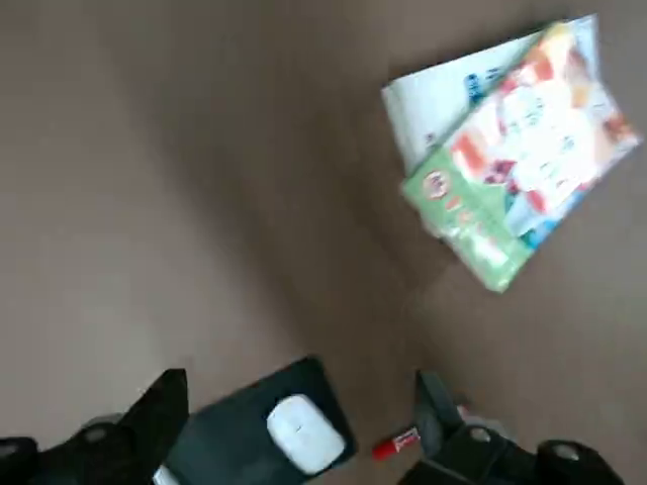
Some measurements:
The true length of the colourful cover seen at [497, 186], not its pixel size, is 252 mm.
